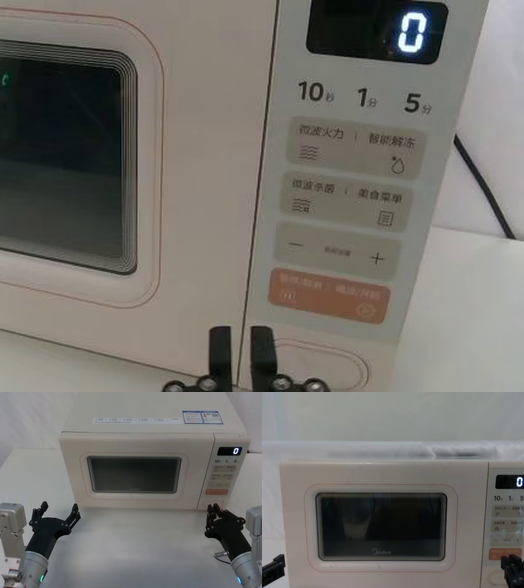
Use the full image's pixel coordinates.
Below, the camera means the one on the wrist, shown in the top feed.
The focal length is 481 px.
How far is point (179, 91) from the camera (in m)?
0.22
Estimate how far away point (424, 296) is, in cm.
40.0
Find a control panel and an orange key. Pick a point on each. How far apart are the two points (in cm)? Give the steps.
Control panel: pixel (364, 187), depth ~ 21.5 cm
Orange key: pixel (330, 295), depth ~ 24.0 cm
Difference in the image plane ~ 5.6 cm
Depth difference = 24.0 - 21.5 = 2.5 cm
Straight-line distance = sqrt(difference in the image plane**2 + depth difference**2) = sqrt(5.6**2 + 2.5**2) = 6.1 cm
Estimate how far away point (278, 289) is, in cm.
24.6
